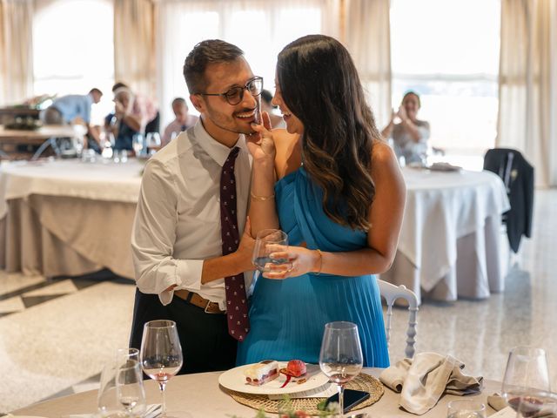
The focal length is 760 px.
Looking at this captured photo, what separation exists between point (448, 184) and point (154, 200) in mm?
3550

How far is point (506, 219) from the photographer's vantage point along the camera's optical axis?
6.58m

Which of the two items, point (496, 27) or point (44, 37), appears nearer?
point (496, 27)

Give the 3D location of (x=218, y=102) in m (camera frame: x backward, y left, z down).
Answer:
(-2.17, 0.17, -0.30)

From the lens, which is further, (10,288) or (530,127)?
(530,127)

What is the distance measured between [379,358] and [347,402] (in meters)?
0.52

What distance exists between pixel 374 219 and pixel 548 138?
9993 millimetres

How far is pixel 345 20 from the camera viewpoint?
12.0 meters

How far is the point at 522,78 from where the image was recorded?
11.3 meters

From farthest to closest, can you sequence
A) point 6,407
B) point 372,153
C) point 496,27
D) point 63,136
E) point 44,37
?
point 44,37
point 496,27
point 63,136
point 6,407
point 372,153

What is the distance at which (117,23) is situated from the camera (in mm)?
13250

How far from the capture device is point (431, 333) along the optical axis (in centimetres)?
476

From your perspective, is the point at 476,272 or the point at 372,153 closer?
the point at 372,153

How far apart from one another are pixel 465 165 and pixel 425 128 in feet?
19.1

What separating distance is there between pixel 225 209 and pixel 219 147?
19 cm

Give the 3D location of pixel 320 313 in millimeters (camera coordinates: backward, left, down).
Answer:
(-2146, -119, 292)

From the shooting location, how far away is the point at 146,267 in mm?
2125

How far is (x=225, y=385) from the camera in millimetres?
1813

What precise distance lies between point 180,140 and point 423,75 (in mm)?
10389

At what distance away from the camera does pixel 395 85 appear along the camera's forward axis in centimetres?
1222

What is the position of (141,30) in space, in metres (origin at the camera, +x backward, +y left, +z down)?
(-13.14, 2.36, -3.06)

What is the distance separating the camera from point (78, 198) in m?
5.78

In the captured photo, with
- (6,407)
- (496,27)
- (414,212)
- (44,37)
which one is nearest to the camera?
(6,407)
